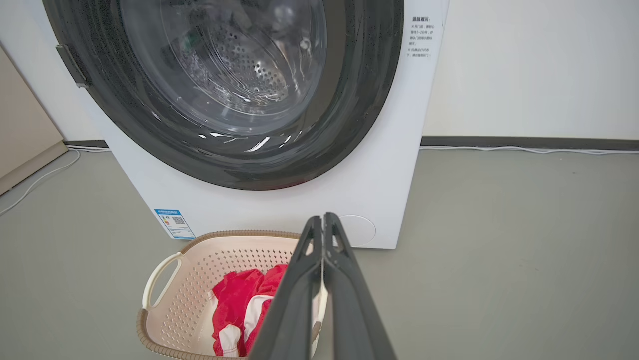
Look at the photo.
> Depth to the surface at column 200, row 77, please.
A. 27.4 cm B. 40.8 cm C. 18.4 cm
B
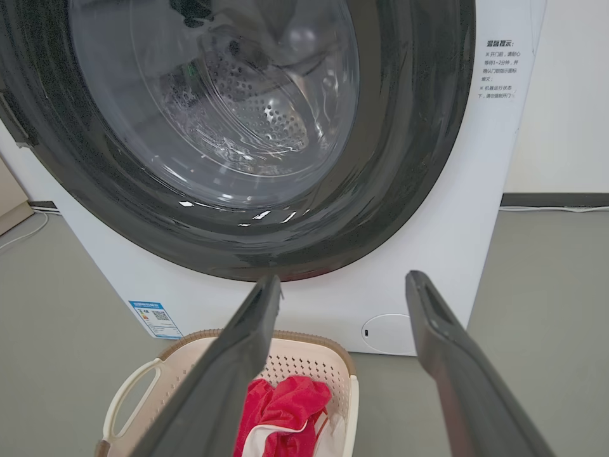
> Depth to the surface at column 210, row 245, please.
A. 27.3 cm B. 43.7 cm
B
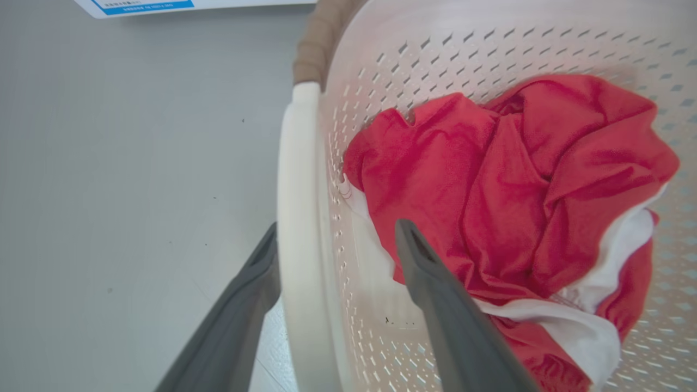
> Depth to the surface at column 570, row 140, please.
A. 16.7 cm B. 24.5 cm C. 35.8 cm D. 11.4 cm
A
